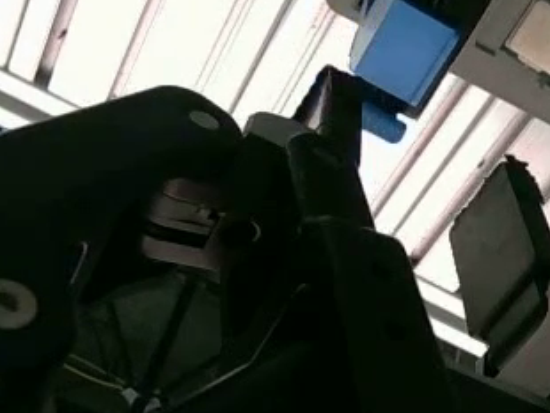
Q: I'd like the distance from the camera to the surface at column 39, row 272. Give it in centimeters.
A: about 7.5 centimeters
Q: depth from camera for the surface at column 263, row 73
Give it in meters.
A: about 0.386 meters
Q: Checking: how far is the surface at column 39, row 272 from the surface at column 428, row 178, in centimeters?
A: about 34.8 centimeters
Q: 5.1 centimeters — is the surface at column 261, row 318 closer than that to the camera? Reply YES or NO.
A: NO
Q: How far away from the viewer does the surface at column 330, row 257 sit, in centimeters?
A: about 8.7 centimeters
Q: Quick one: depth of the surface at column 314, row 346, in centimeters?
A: about 8.4 centimeters
